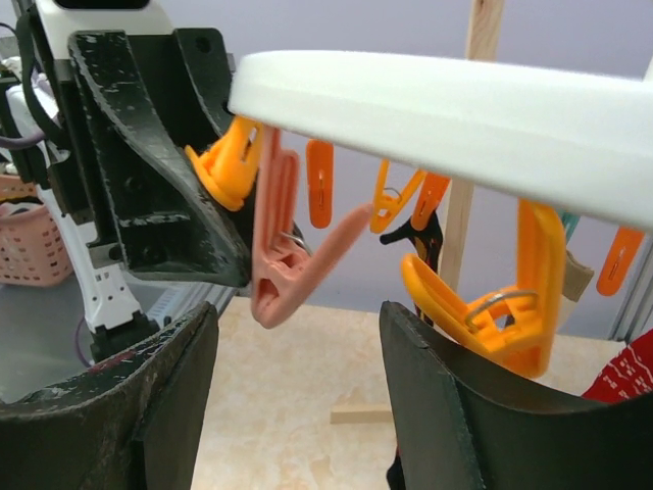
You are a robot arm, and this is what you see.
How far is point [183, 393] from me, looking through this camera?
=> Around 104 mm
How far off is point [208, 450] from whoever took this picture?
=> Around 577 mm
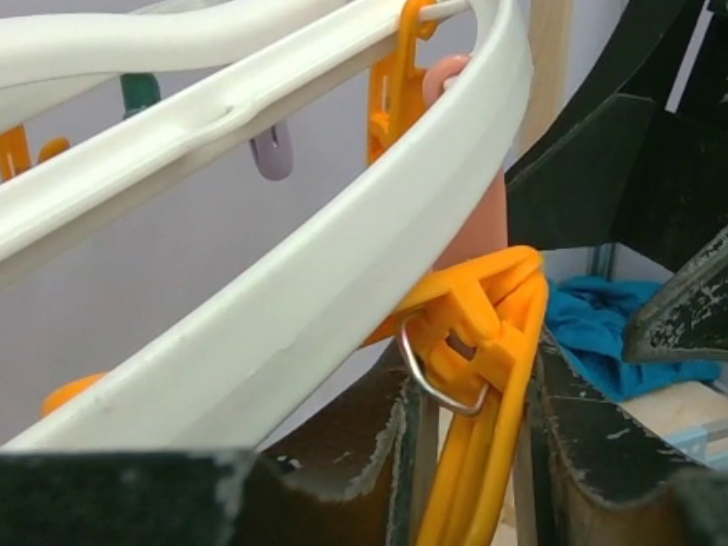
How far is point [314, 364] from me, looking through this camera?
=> Around 101 mm
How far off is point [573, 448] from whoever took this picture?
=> Around 79 mm
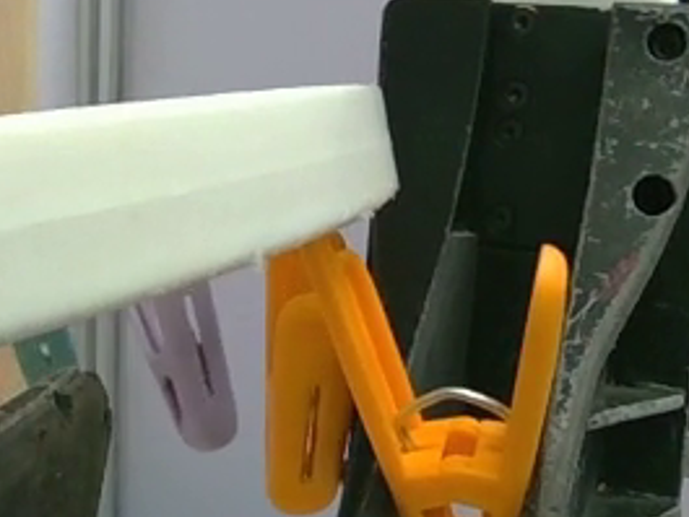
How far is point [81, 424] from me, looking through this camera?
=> Around 142 mm
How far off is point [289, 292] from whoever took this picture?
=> Around 169 mm
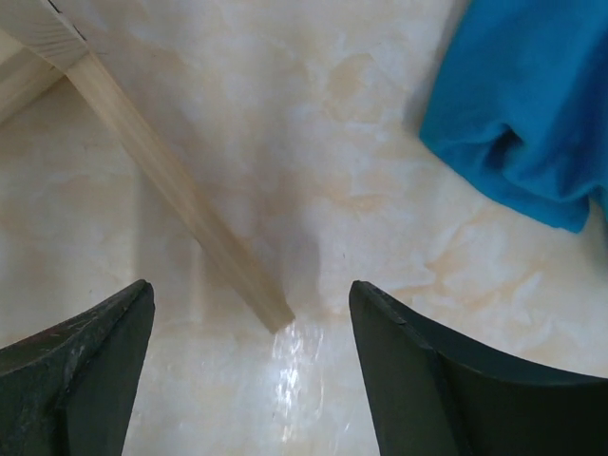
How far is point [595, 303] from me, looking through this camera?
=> Around 219 mm
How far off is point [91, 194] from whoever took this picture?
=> Around 161 mm
